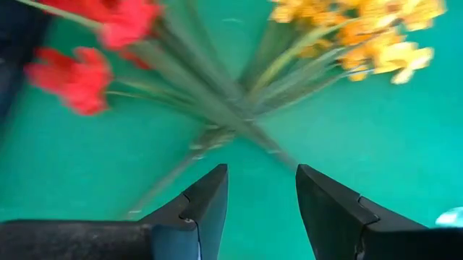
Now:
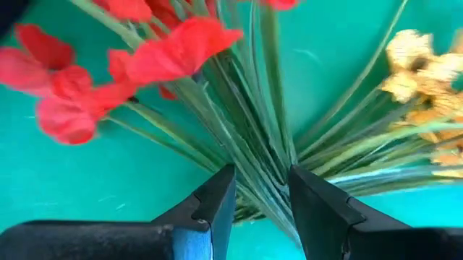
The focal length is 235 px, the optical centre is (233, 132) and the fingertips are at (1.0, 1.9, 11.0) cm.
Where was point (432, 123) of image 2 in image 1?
[315, 33]
